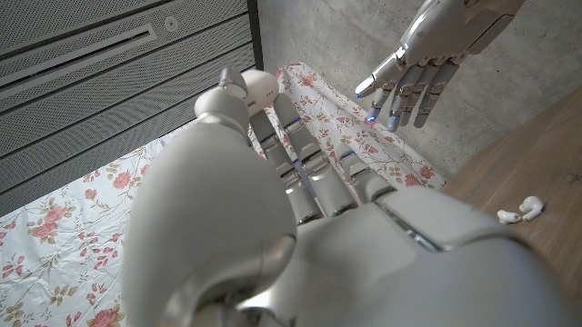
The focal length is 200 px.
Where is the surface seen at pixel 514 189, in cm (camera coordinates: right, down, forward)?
(37.7, 3.2, 33.5)

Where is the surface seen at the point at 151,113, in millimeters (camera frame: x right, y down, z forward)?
(-993, -375, 1485)

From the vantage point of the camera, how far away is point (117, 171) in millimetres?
770

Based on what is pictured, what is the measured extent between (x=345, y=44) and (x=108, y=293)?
4.276ft

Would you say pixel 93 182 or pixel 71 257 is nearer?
pixel 71 257

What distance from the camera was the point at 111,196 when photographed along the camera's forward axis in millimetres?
722

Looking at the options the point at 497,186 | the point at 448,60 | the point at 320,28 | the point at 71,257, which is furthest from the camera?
the point at 320,28

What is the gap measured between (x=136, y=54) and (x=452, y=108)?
1.648 meters

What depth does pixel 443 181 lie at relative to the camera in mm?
798

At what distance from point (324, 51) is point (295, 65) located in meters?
0.196

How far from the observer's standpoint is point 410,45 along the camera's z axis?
0.835ft

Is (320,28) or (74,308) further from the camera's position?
(320,28)

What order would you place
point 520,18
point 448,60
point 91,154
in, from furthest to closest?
point 91,154
point 520,18
point 448,60

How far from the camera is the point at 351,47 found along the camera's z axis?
100.5 centimetres

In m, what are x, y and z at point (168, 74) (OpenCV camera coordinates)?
(-0.815, -0.601, 1.397)

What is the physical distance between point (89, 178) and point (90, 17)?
0.808 metres

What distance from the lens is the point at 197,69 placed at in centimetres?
151.3

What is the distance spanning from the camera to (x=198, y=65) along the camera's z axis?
1.499 metres

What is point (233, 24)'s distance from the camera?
4.797 feet

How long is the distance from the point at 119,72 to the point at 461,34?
160.0 cm

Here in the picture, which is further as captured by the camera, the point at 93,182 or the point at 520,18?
the point at 93,182

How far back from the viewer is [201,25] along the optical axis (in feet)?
4.389

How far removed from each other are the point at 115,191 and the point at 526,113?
4.511 ft
